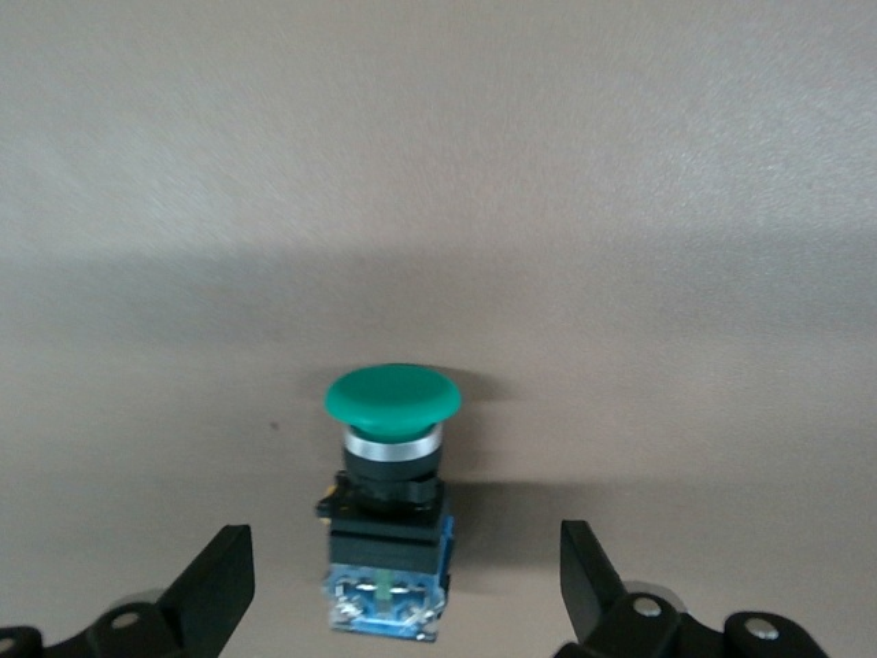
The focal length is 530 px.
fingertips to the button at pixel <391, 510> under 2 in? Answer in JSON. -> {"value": true}
